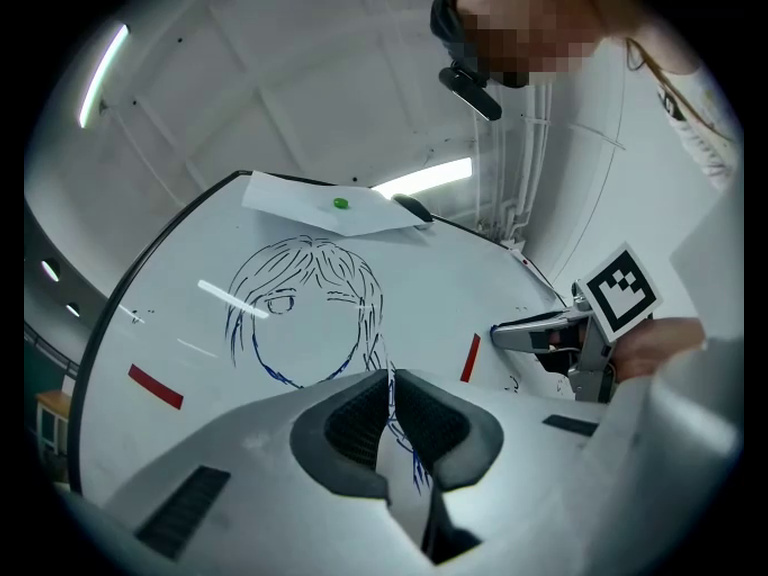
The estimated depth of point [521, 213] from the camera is 1.770 metres.
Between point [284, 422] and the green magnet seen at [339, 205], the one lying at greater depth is the green magnet seen at [339, 205].
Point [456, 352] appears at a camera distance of 0.176 metres.
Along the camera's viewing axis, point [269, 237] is 0.186 metres out.
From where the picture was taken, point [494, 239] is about 2.494 metres away.
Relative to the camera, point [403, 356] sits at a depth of 0.152 metres.
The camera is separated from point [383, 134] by 1.603 metres.
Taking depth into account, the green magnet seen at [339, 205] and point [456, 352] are 0.307 metres apart.
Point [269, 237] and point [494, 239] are 3.114 metres apart.
